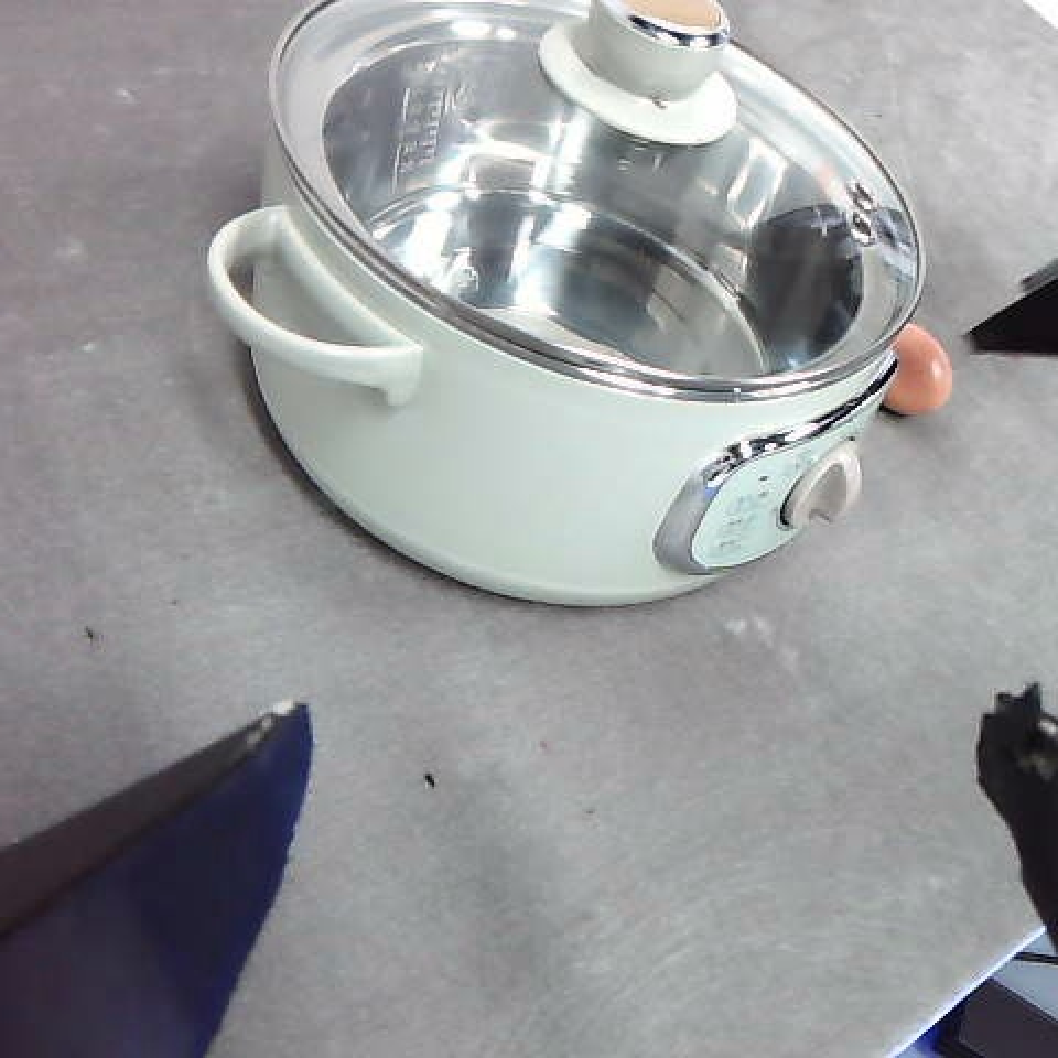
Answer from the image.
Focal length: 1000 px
For someone facing the camera, would it be right to tell them the lid at (739, 265) is on their left compared to the reddish-brown egg at (922, 386)?

no

If this image were split down the middle into two tiles, which tile would hold the lid at (739, 265), left or right?

right

Stretching a string straight from the camera to each, which of the knob at (827, 486) or the reddish-brown egg at (922, 386) needs less string?

the knob

